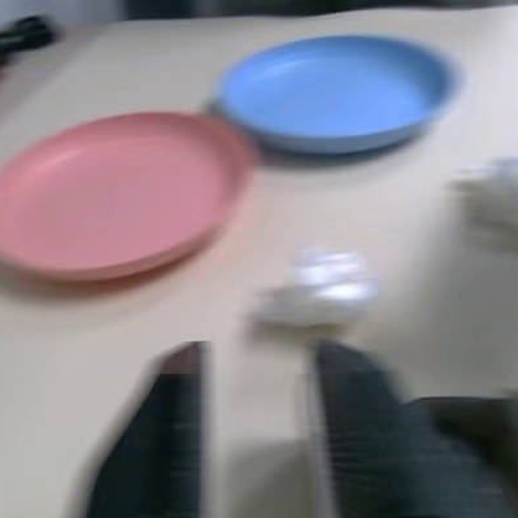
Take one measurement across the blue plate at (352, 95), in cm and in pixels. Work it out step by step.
Real size ≈ 18.6 cm
Opposite edges: (221, 95), (452, 95)
Size in the image = 452 - 221 = 231 px
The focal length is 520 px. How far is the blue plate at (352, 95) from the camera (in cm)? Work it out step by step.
Distance = focal length · real size / size in the image = 520 · 18.6 / 231 = 41.9 cm
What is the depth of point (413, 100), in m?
0.409
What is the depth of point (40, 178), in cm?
40.7
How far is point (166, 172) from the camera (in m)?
0.389
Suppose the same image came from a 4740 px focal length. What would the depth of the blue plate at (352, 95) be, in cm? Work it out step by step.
Distance = focal length · real size / size in the image = 4740 · 18.6 / 231 = 381.7 cm
